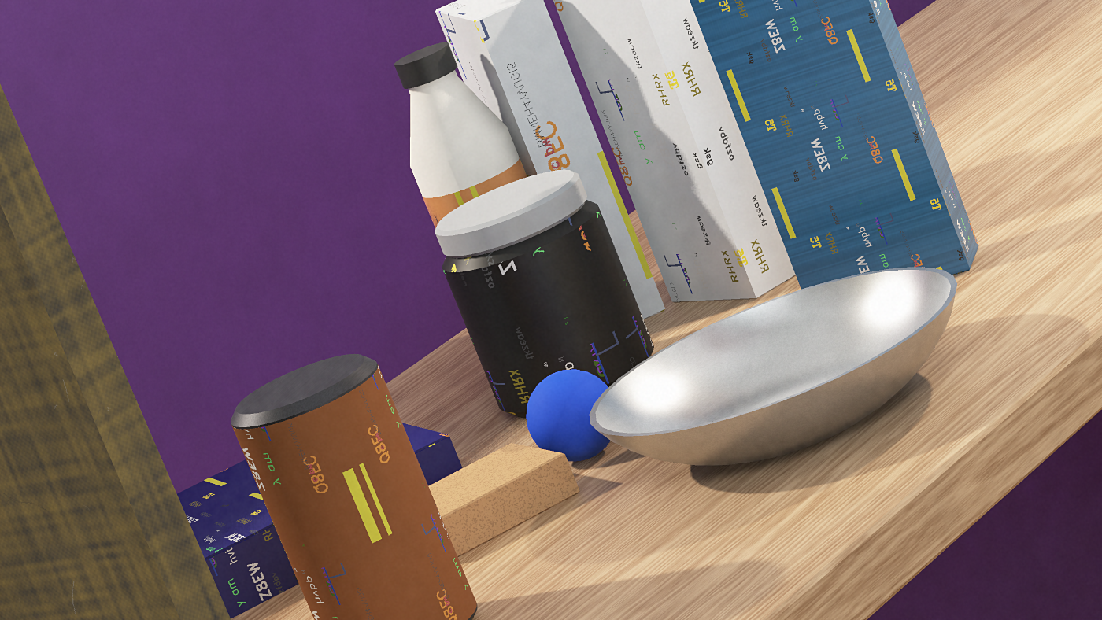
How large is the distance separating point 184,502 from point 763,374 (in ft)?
0.99

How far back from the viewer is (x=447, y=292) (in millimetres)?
2573

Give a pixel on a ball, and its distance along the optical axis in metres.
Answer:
(566, 415), 1.837 metres

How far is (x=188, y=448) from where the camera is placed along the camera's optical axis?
2.39m

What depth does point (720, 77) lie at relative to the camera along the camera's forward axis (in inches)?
75.38

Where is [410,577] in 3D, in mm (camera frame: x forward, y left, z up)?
(1659, 58, -111)

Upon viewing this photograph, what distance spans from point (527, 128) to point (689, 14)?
10.5 cm

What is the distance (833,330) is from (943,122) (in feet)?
1.39

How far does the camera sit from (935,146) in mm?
1927

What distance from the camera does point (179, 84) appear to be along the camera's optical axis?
242.2 centimetres

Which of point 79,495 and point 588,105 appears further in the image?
point 588,105

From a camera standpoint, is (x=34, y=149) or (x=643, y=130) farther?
(x=34, y=149)

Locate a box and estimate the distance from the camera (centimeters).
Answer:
(501, 493), 179.5 centimeters

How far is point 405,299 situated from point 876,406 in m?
0.84

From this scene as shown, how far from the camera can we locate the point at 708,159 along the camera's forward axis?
6.583 feet

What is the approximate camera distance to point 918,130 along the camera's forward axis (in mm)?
1904

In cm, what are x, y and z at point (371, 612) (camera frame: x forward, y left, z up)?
(165.8, 7.4, -12.6)

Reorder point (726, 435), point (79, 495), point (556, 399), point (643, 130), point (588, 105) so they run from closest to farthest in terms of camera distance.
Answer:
1. point (79, 495)
2. point (726, 435)
3. point (556, 399)
4. point (643, 130)
5. point (588, 105)

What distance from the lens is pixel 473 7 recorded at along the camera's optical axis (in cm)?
206.8
